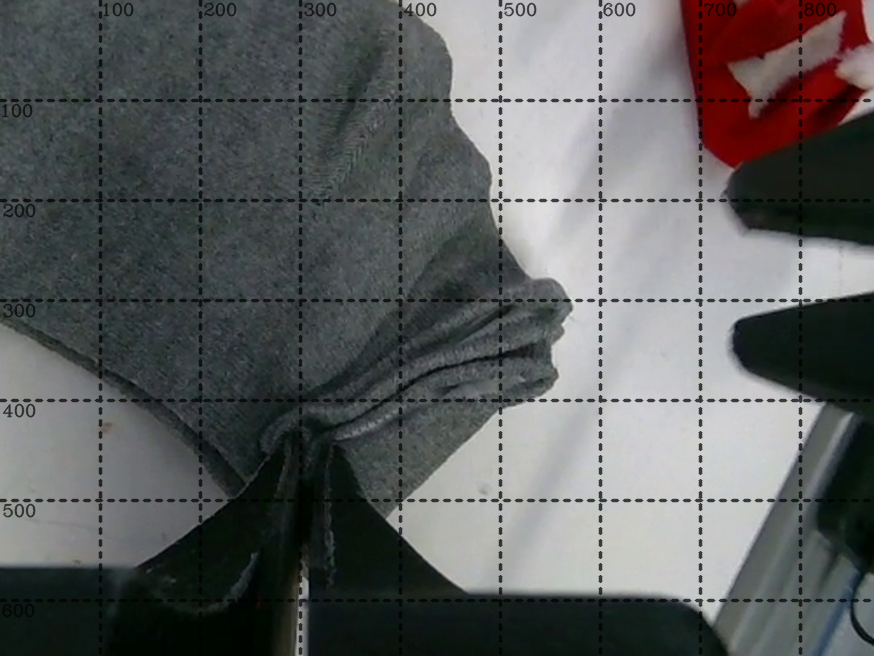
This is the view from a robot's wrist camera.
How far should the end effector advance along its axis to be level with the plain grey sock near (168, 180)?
Around 1.0 inches forward.

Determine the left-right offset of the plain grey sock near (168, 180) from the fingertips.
About 1.0 inches to the left.

